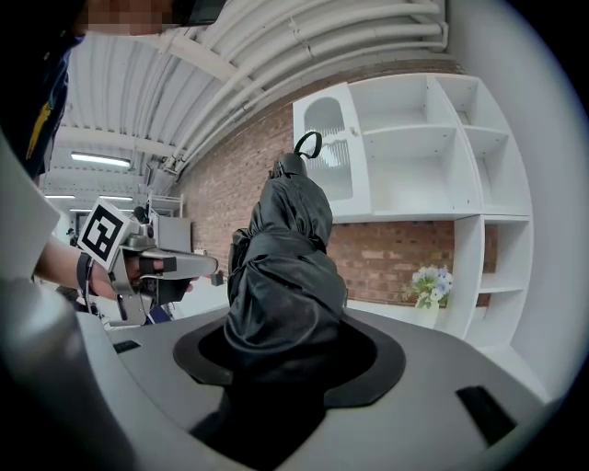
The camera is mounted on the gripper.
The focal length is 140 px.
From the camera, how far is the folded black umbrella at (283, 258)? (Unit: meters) Its depth is about 0.084m.
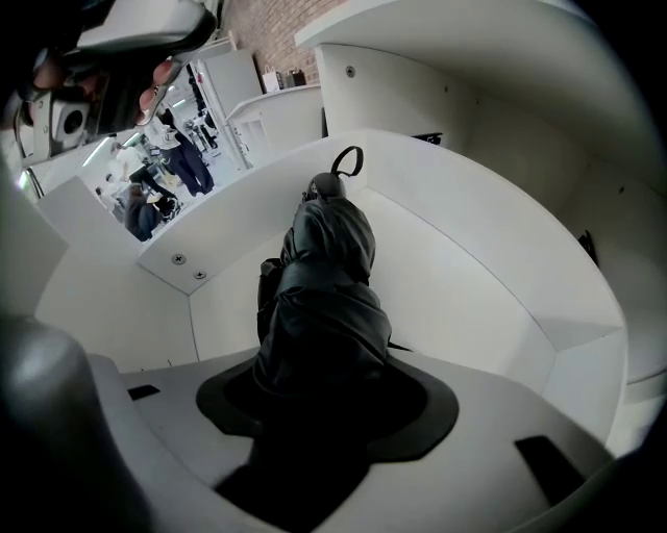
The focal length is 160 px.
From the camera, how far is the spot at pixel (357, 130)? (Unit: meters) Its depth is about 0.152m.
